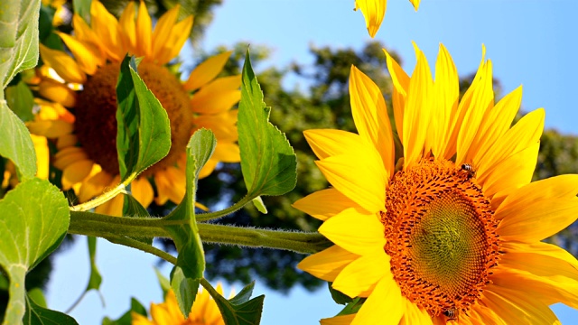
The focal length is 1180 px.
How wide is the sunflower center disc seen at (440, 236), so I know how far to open the claw, in m? 0.112m, roughly.
Tell me if the yellow sunflower petal seen at (417, 111) would slide into a 0.04m opening without touching the sides. Return a boolean. true
What is the longest dimension of the yellow sunflower petal seen at (417, 111), in m? Looks like 0.082m.
